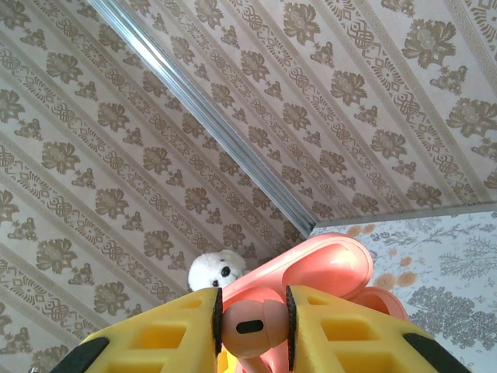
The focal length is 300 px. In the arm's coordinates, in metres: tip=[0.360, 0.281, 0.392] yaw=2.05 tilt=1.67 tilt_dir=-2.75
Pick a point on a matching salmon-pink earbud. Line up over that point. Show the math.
Matching salmon-pink earbud: pixel (246, 326)
Going straight down, the gripper lands at: (254, 302)
Offset right in the picture: about -0.002 m
Offset up in the picture: about -0.010 m
Picture right, in the arm's axes = (cos(yaw), sin(yaw)) = (cos(2.05), sin(2.05)) = (-0.461, 0.887)
Picture up, in the arm's axes = (-sin(yaw), cos(yaw)) = (-0.887, -0.461)
Move = offset right * picture right + offset up * picture up = -0.002 * (-0.461, 0.887) + (-0.010) * (-0.887, -0.461) = (0.010, 0.003) m
New position = tip + move = (0.360, 0.281) + (0.010, 0.003) = (0.370, 0.284) m
Length of the move = sqrt(0.010^2 + 0.003^2) = 0.010 m
Lined up before the move (within 0.02 m)? 0.010 < 0.02, so yes
